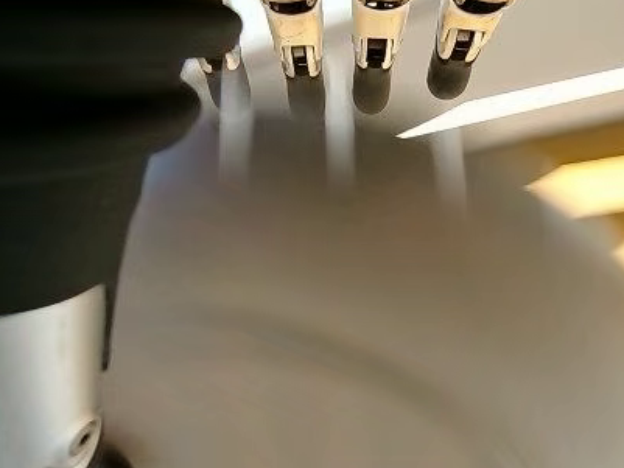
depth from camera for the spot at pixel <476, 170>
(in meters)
0.132 metres
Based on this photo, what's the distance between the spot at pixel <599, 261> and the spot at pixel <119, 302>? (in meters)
0.146 metres
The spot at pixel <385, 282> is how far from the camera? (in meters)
0.145 metres
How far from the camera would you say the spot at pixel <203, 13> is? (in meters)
0.060 metres
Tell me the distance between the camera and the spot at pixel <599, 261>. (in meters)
0.140 metres
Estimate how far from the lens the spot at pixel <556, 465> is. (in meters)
0.158 metres
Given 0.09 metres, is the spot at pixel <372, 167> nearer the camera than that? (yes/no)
no
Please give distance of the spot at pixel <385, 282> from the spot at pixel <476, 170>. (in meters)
0.041 metres
